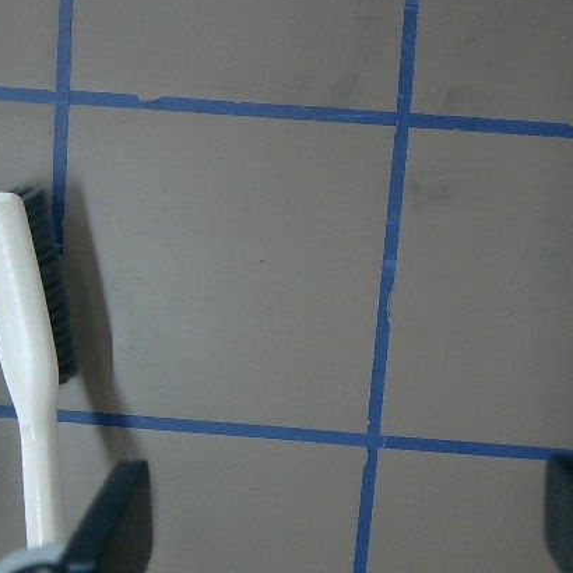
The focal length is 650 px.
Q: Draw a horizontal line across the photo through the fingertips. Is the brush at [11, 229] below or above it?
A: Above.
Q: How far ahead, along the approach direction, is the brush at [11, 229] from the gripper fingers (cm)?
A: 26.4 centimetres.
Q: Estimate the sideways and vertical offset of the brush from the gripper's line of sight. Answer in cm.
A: 19.9 centimetres to the left; 3.7 centimetres up.
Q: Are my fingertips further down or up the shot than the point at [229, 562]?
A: Up.
